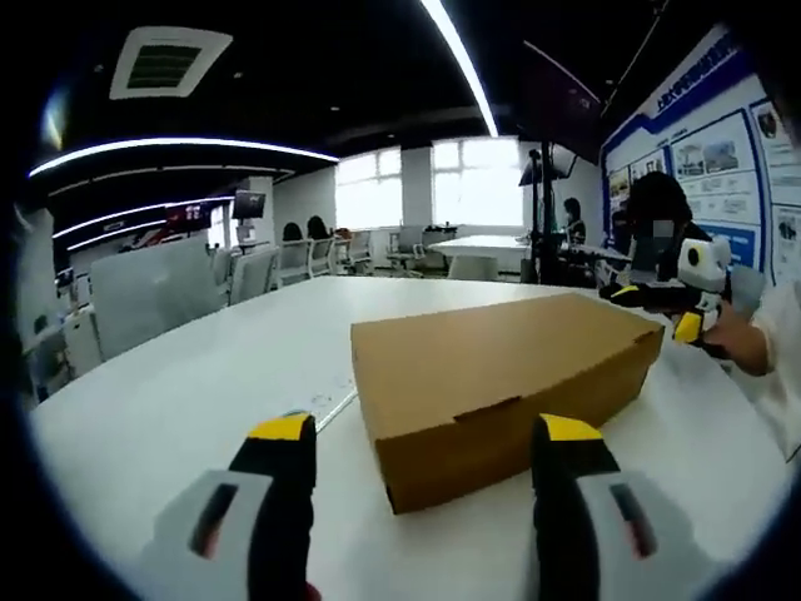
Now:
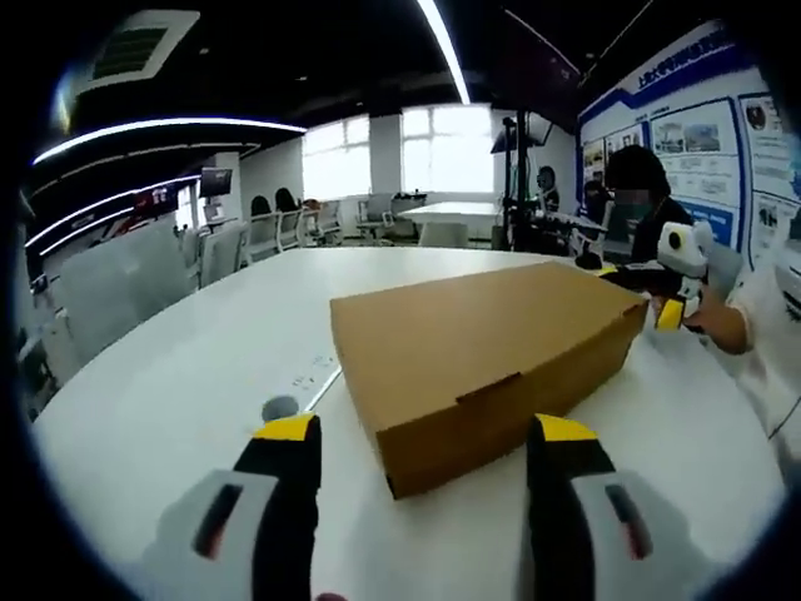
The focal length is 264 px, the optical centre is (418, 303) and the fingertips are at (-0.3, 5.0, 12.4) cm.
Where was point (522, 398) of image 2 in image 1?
[527, 421]
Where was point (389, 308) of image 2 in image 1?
[407, 333]
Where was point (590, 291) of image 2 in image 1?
[607, 319]
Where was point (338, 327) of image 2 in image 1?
[356, 349]
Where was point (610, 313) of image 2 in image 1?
[624, 340]
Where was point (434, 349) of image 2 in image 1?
[445, 372]
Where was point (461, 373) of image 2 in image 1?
[466, 394]
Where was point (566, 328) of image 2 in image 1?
[577, 355]
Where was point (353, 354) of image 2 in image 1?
[366, 373]
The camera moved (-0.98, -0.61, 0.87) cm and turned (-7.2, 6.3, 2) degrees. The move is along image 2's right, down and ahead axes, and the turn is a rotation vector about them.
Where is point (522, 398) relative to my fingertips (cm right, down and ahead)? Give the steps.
In image 1: (527, 421)
Lens distortion: too large to triangulate
Depth ≈ 14.0 cm
Right of the camera ≈ 6.1 cm
Down from the camera ≈ 5.6 cm
From the fingertips = (right, down, depth) - fingertips = (6.1, 5.6, 14.0) - (-0.3, 5.0, 12.4) = (6.4, 0.6, 1.6) cm
Between the fingers? no
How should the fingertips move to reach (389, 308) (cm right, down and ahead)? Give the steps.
In image 1: (407, 333)
Lens distortion: small
Corrected for the turn = (407, 333) rotated by (7.2, -6.3, -2) degrees = (378, 301)
Shift in x = 378 - 389 = -11 px
Pixels from centre = 378 - 418 = -40 px
Depth = (focal length × move right - pixels from centre × move ahead) / shift = (264 × (-0.98) - (-40) × 0.87) / (-11) = (-258.72 - (-34.8)) / (-11) = -223.92 / (-11) = 20.4 cm
Right of the camera = (x - centre x) × depth / focal length = (389 - 418) × 20.4 / 264 = -2.2 cm
Down from the camera = (y - centre y) × depth / focal length = (308 - 303) × 20.4 / 264 = 0.4 cm
From the fingertips = (right, down, depth) - fingertips = (-2.2, 0.4, 20.4) - (-0.3, 5.0, 12.4) = (-1.9, -4.6, 8.0) cm
Between the fingers? no
